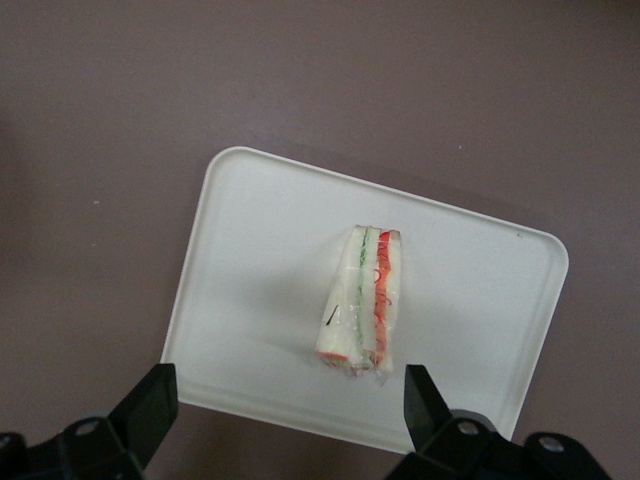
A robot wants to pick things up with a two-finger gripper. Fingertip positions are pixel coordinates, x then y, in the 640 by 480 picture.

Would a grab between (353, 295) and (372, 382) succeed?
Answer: No

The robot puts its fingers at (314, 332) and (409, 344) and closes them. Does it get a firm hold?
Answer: Yes

